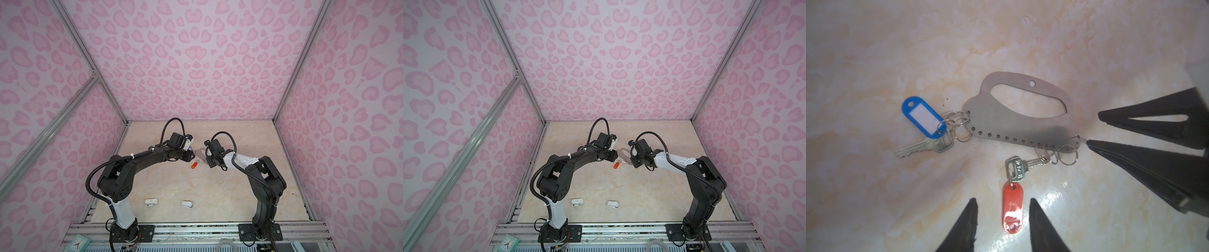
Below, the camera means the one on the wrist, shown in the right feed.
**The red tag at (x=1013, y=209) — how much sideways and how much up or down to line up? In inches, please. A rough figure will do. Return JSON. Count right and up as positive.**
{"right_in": 1, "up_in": -2}

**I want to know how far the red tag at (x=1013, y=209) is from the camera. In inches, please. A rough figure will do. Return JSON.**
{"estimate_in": 6}

